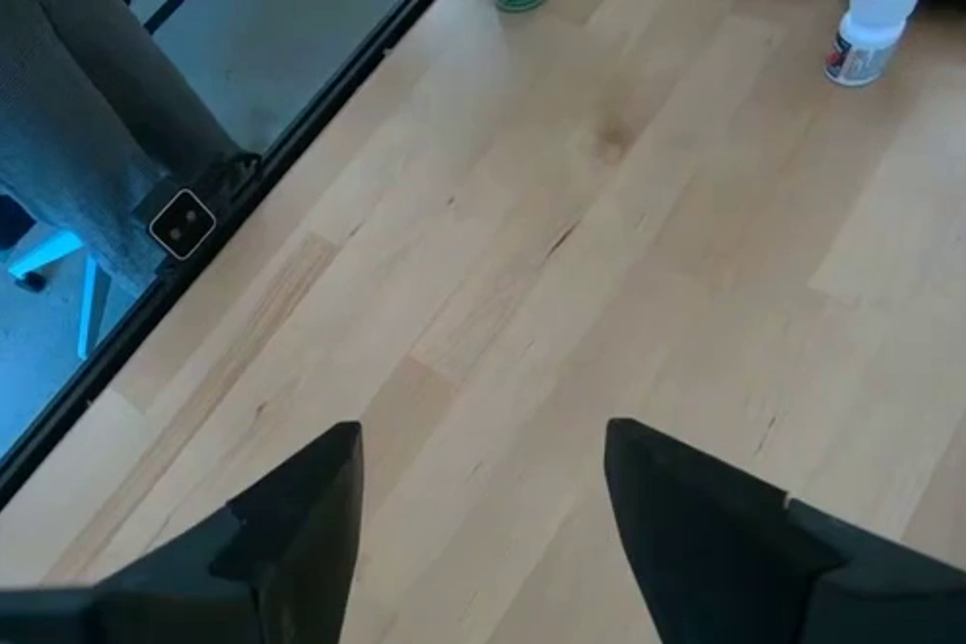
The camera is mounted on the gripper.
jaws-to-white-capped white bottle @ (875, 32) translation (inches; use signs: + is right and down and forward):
(10.4, -4.0, 13.2)
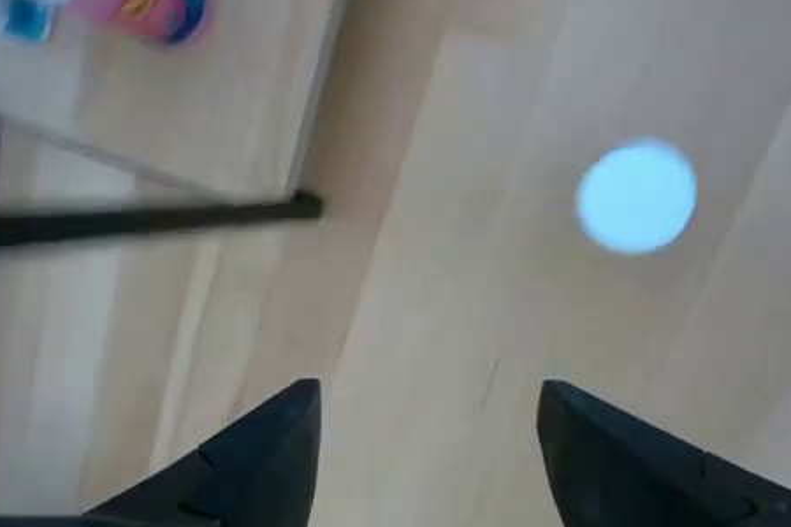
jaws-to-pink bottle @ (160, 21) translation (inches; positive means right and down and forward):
(-3.6, -3.4, 5.4)
